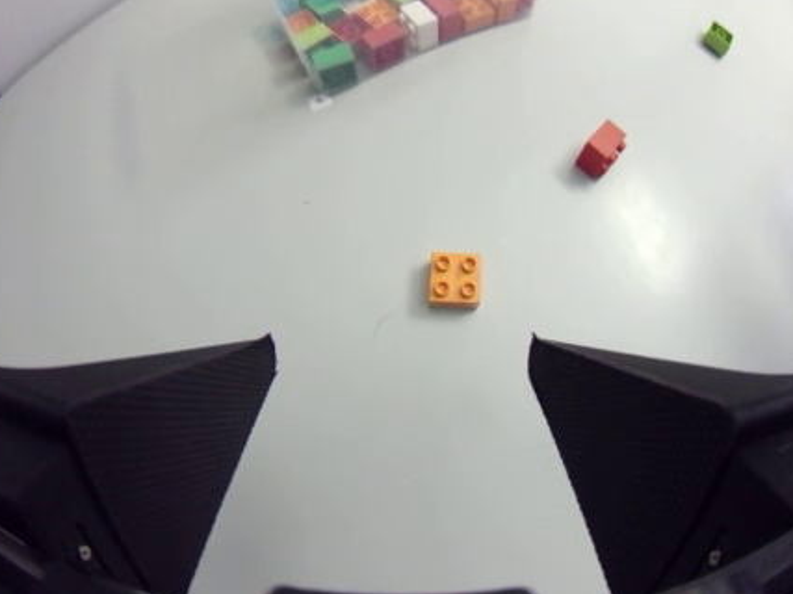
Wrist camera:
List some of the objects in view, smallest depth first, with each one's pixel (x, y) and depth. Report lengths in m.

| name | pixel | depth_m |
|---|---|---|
| orange toy brick | [299, 21] | 0.250 |
| orange toy brick | [454, 279] | 0.259 |
| red toy brick | [600, 151] | 0.268 |
| green toy brick | [333, 64] | 0.303 |
| white toy brick | [420, 23] | 0.306 |
| red toy brick | [383, 45] | 0.310 |
| green toy brick | [717, 39] | 0.324 |

